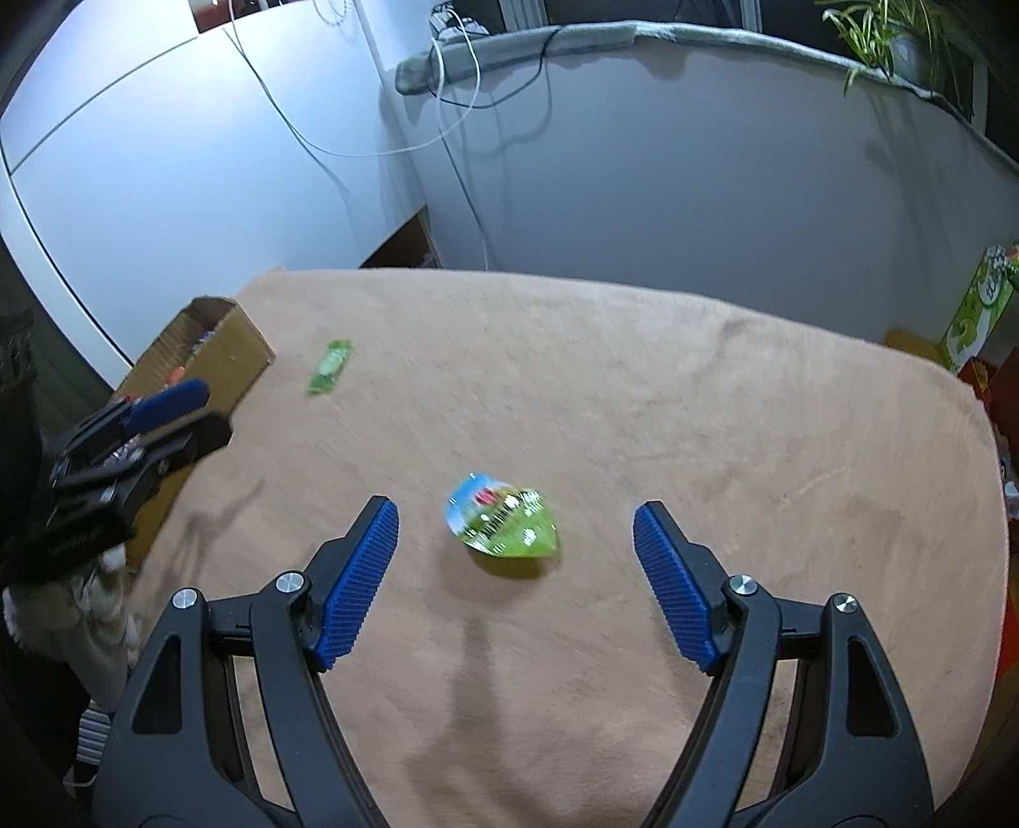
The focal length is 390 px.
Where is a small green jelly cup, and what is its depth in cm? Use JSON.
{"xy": [504, 519], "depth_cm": 16.4}
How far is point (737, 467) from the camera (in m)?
0.170
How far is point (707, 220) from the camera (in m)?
0.523
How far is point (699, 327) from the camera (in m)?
0.226
